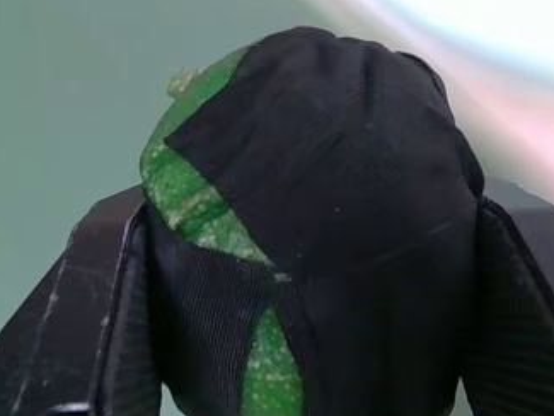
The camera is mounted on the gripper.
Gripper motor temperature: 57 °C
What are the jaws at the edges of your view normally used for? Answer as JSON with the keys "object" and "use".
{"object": "gripper jaws", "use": "grasping and holding things"}
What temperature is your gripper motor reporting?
57 °C
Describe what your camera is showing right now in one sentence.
A rounded green object, mostly covered by black ribbed material, sits between dark gripper jaws in front of a pale, blurry background with a bright area at the upper right.
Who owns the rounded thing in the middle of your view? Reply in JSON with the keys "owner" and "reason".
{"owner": null, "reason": "A photo can't show who owns it, so I can't tell."}
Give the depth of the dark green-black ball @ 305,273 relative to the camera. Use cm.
It's about 6.7 cm away.
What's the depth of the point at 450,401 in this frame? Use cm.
8.3 cm from the camera.
